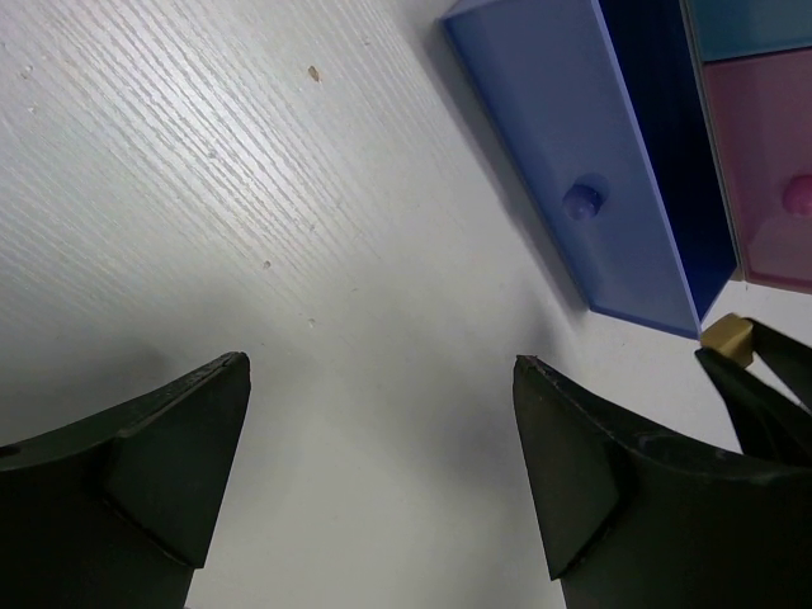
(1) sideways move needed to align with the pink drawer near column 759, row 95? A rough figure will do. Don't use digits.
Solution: Right: one hundred sixty-two millimetres.
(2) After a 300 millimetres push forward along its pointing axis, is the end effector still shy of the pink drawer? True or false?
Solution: False.
